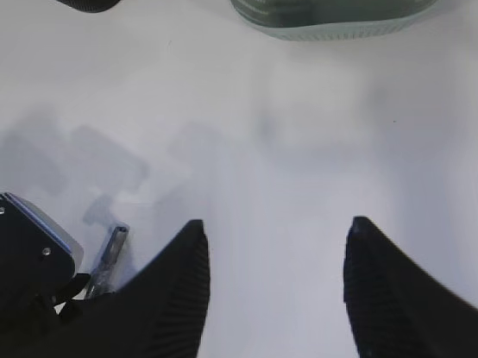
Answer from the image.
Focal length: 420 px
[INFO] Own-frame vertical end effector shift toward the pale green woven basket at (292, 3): up
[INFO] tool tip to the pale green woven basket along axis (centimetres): 28.2
